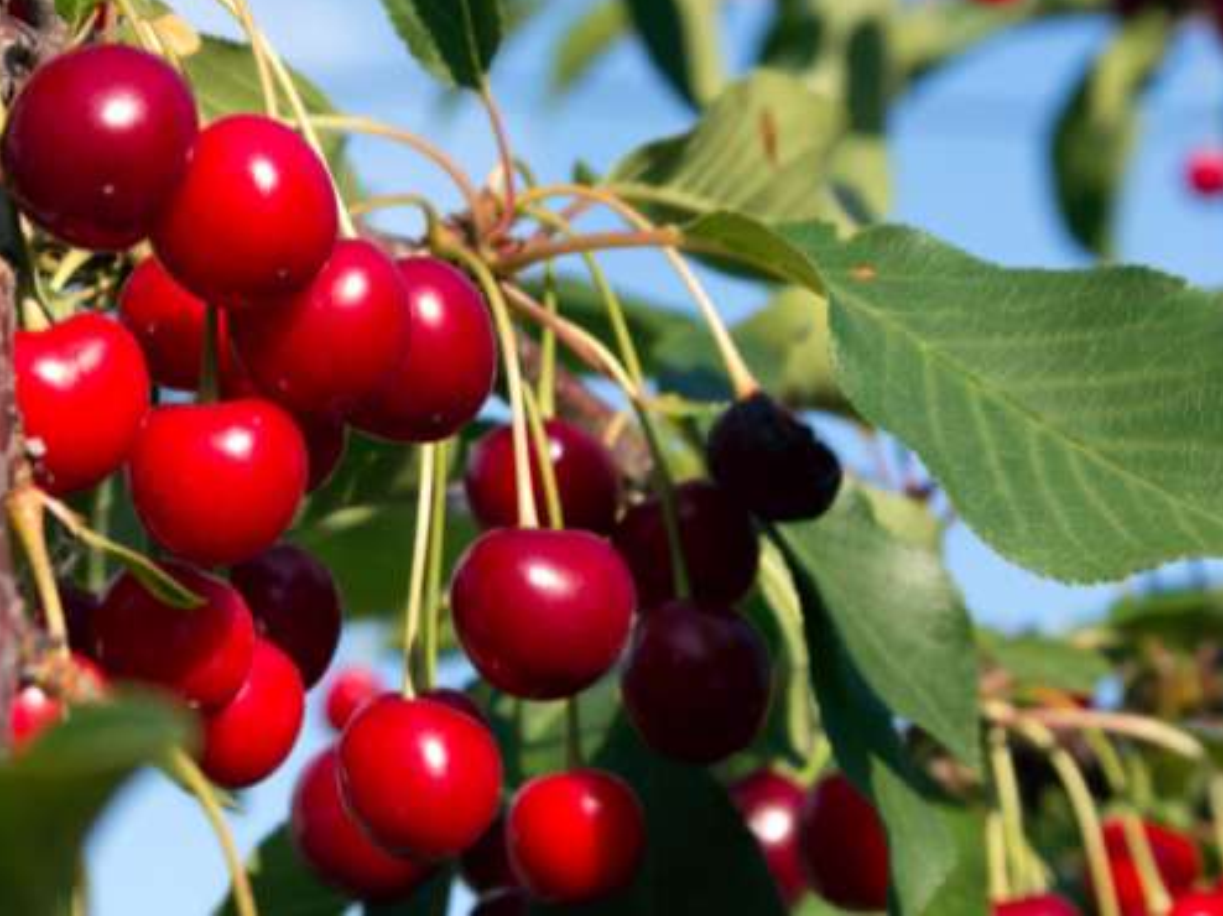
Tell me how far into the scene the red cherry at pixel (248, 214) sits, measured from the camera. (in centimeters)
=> Approx. 34.7 centimeters
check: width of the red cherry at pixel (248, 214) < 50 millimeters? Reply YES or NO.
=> YES
